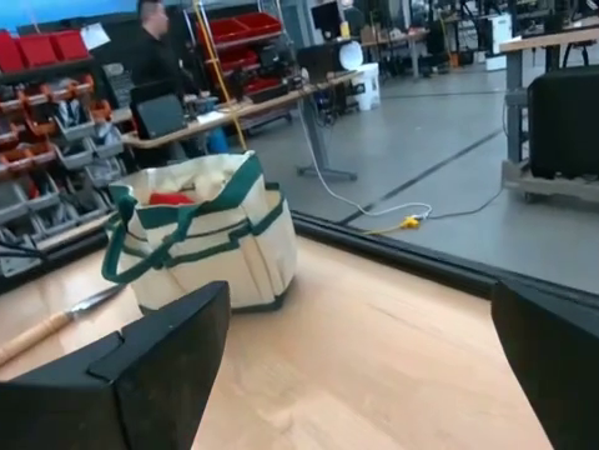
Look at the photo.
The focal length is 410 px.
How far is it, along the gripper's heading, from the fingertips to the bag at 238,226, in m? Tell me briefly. 0.236 metres ahead.
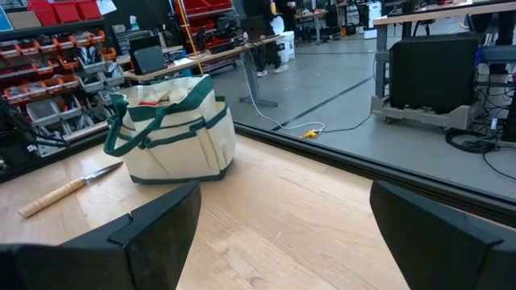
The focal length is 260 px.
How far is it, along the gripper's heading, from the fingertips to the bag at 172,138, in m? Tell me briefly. 0.239 metres ahead.
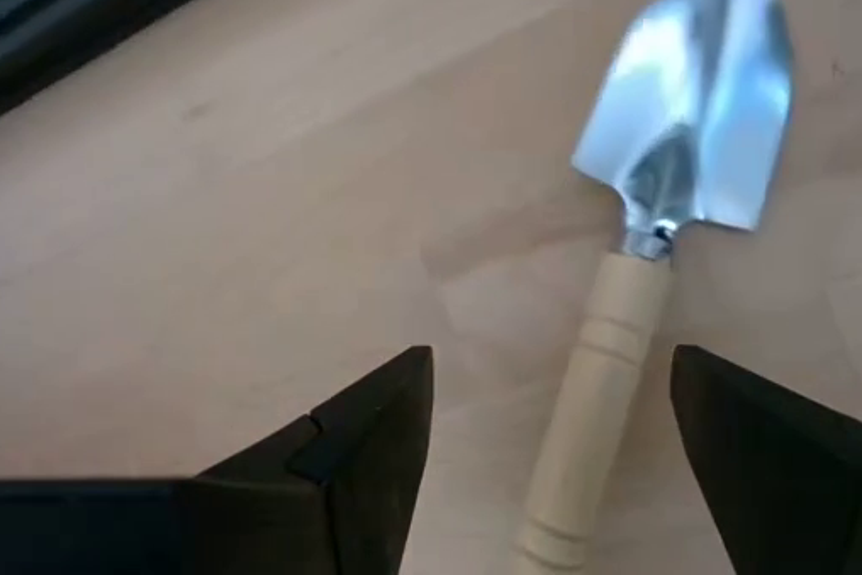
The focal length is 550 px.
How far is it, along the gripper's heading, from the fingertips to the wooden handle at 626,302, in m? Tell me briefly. 0.032 metres ahead.
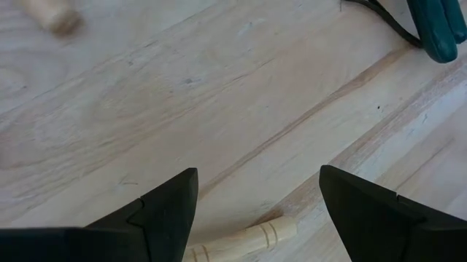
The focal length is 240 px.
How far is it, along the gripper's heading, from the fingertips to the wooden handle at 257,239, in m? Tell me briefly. 0.028 metres ahead.
